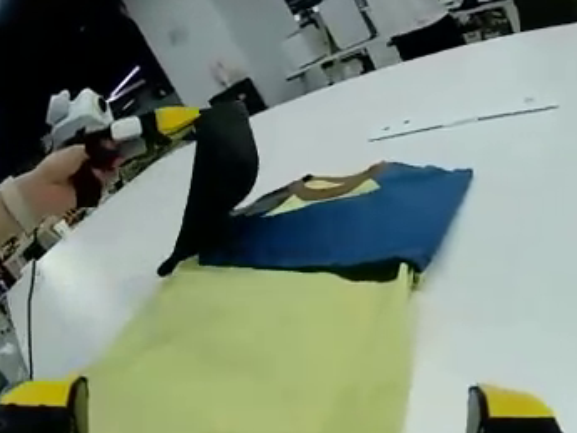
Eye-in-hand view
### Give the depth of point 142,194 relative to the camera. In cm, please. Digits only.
117.5

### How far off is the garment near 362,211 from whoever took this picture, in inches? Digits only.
13.8

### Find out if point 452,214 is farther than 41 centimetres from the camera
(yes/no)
No

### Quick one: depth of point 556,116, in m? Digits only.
0.325

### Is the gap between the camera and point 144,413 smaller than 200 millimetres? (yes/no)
No

